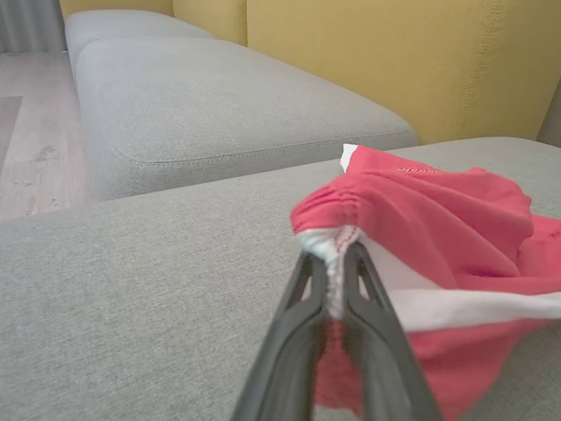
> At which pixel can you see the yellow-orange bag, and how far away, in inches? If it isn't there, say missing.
missing
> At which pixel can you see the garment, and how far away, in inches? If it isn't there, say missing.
(455, 237), 5.5 inches
